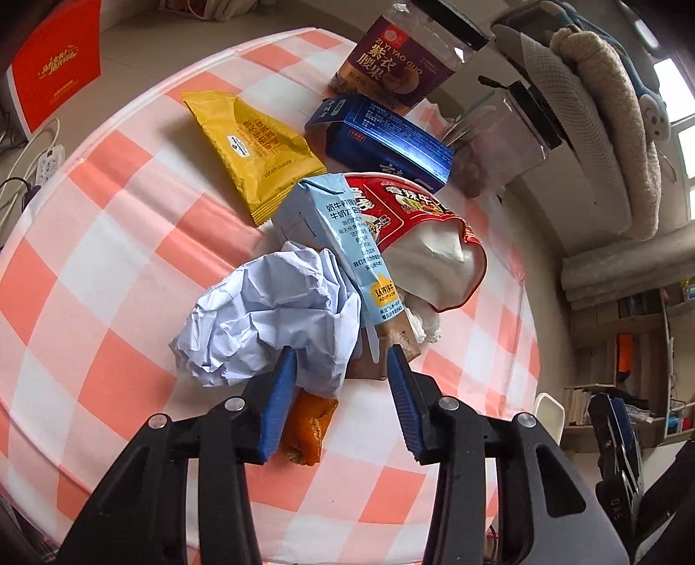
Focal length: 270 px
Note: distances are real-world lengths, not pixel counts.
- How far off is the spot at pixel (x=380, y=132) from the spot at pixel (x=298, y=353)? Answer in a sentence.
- They're about 7.3 in apart.
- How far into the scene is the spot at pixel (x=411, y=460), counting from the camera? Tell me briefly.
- Around 7.5 in.
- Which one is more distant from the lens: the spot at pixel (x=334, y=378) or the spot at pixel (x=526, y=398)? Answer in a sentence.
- The spot at pixel (x=526, y=398) lies farther out.
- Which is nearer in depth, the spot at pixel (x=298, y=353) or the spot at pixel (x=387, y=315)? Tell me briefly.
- The spot at pixel (x=298, y=353), it seems.
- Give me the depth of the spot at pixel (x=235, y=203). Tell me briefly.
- 6.7 in from the camera.
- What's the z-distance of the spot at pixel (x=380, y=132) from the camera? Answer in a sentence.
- The depth is 7.7 in.
